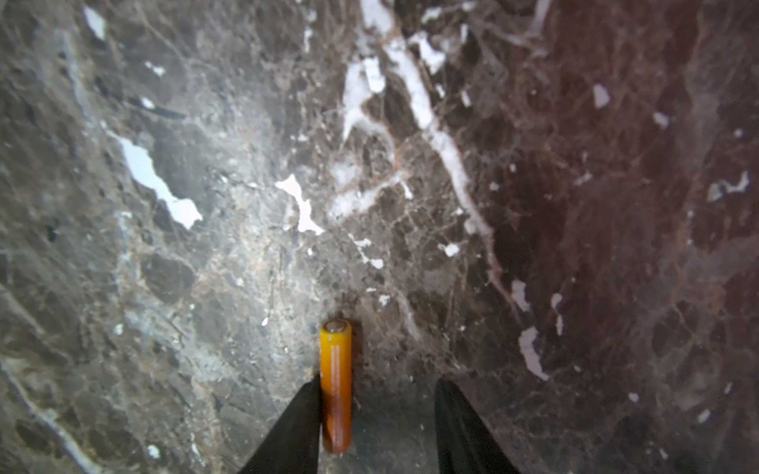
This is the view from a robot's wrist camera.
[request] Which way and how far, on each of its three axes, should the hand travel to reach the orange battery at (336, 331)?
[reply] 1.2 cm left, 2.7 cm up, 0.2 cm forward
